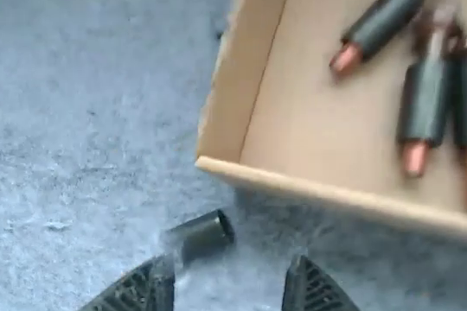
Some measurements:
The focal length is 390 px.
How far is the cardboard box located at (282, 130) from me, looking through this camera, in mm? Approx. 197 mm.
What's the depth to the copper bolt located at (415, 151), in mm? Approx. 164 mm.
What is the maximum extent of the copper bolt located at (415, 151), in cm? Approx. 1.5 cm.
